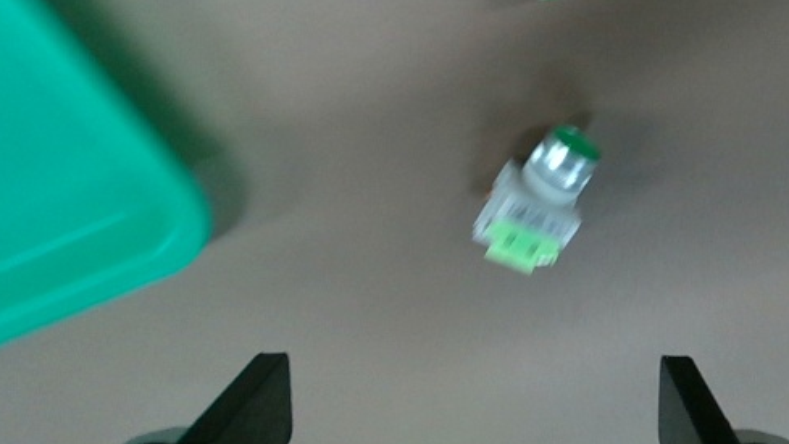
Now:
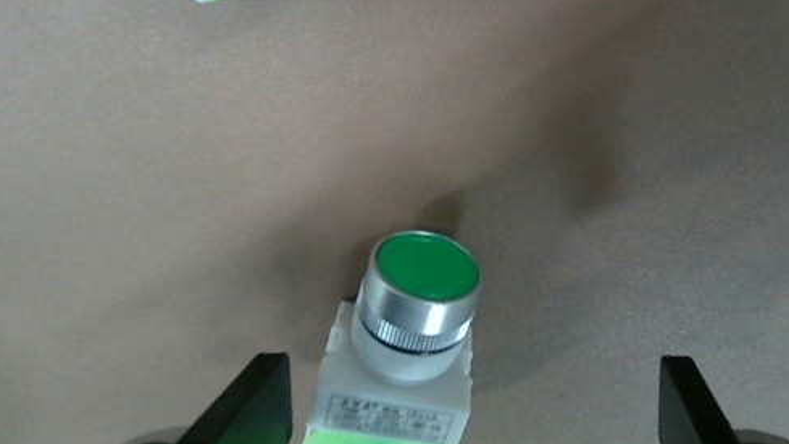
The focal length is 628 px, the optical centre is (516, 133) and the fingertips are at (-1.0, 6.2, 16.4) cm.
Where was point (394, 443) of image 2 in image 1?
[532, 237]
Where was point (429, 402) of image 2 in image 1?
[558, 216]
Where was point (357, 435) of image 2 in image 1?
[515, 229]
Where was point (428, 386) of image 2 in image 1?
[559, 208]
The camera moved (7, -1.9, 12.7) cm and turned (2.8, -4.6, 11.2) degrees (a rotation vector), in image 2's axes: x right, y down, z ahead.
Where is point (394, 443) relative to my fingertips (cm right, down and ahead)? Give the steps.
In image 1: (532, 237)
Lens distortion: small
With the camera's turn undone = (532, 237) rotated by (-2.8, 4.6, -11.2) degrees = (606, 259)
Shift in x = 606 − 394 = 212 px
Pixels from centre = 606 − 516 = 90 px
Depth = (focal length × move right − pixels from centre × move ahead) ÷ shift = (628 × 7 − 90 × 12.7) ÷ 212 = (4396 − 1143) ÷ 212 = 3253 ÷ 212 = 15.3 cm
Right of the camera = (x − centre x) × depth ÷ focal length = (394 − 516) × 15.3 ÷ 628 = -3.0 cm
Down from the camera = (y − centre y) × depth ÷ focal length = (443 − 133) × 15.3 ÷ 628 = 7.6 cm
Offset = (right, down, depth) − fingertips = (-3.0, 7.6, 15.3) − (-1.0, 6.2, 16.4) = (-2.0, 1.4, -1.1) cm
Between the fingers? maybe
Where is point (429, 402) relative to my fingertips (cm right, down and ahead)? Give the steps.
In image 1: (558, 216)
Lens distortion: small
With the camera's turn undone = (558, 216) rotated by (-2.8, 4.6, -11.2) degrees = (628, 233)
Shift in x = 628 − 429 = 199 px
Pixels from centre = 628 − 516 = 112 px
Depth = (focal length × move right − pixels from centre × move ahead) ÷ shift = (628 × 7 − 112 × 12.7) ÷ 199 = (4396 − 1422.4) ÷ 199 = 2973.6 ÷ 199 = 14.9 cm
Right of the camera = (x − centre x) × depth ÷ focal length = (429 − 516) × 14.9 ÷ 628 = -2.1 cm
Down from the camera = (y − centre y) × depth ÷ focal length = (402 − 133) × 14.9 ÷ 628 = 6.4 cm
Offset = (right, down, depth) − fingertips = (-2.1, 6.4, 14.9) − (-1.0, 6.2, 16.4) = (-1.1, 0.2, -1.5) cm
Between the fingers? yes
